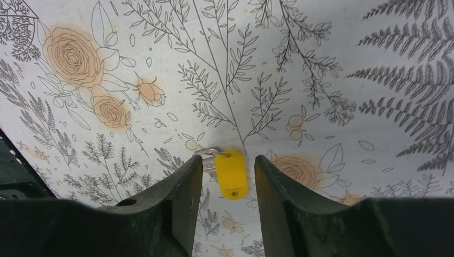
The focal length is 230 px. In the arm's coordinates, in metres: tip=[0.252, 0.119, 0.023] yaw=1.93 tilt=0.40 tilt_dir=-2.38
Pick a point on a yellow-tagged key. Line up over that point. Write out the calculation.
Yellow-tagged key: at (229, 164)
Spot straight below the gripper: (232, 142)
Gap right in the picture ≈ -0.002 m
Gap up in the picture ≈ -0.014 m
Picture right, in the arm's axes = (cos(yaw), sin(yaw)) = (cos(1.93), sin(1.93)) = (-0.352, 0.936)
Picture up, in the arm's axes = (-sin(yaw), cos(yaw)) = (-0.936, -0.352)
Move = gap right × picture right + gap up × picture up = -0.002 × (-0.352, 0.936) + (-0.014) × (-0.936, -0.352) = (0.014, 0.003) m
Target = tip + move = (0.252, 0.119) + (0.014, 0.003) = (0.266, 0.122) m
Distance to move = √(0.014² + 0.003²) = 0.014 m
Lined up already (within 0.02 m)? 0.014 < 0.02, so yes
